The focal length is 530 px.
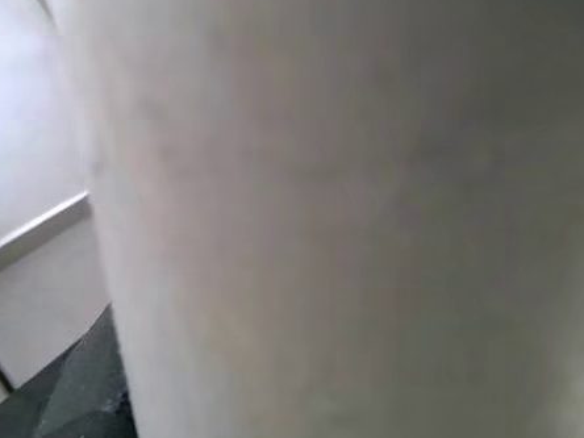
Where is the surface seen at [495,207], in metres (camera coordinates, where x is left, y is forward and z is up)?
(-0.019, 0.050, 0.001)

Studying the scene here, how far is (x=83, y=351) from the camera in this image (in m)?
0.07

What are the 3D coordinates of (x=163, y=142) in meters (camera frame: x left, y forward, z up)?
(0.012, 0.051, 0.007)

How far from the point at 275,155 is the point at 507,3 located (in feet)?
0.08

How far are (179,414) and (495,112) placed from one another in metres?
0.05

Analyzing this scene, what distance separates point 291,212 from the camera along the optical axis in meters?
0.05

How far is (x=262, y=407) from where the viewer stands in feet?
0.20

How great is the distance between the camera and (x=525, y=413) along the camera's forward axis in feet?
0.20

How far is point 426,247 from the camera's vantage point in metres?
0.05

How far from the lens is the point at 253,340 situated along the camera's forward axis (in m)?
0.06

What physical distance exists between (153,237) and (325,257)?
18 millimetres

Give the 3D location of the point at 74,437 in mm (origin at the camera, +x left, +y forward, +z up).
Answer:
(25, 61, -25)

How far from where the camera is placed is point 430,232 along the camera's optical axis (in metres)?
0.05

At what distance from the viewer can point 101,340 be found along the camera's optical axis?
73mm

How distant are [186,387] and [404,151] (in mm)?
36

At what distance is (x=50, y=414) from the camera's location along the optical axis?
0.06 m

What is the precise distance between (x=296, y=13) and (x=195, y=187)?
19mm
